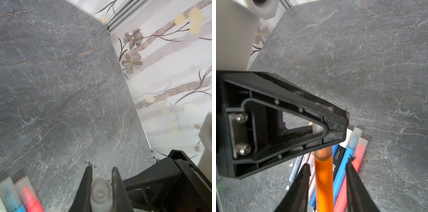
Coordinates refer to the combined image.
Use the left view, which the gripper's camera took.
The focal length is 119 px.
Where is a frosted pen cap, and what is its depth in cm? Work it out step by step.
Pixel: (101, 195)
Edges: (90, 195), (112, 195)
Size in pixels = 112 - 90 = 22 px
True size ~ 1.2 cm
Depth = focal length * true size / size in pixels = 119 * 1.2 / 22 = 6.5 cm
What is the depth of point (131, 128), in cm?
45.8
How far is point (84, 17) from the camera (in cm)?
42.1
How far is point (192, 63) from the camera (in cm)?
48.6
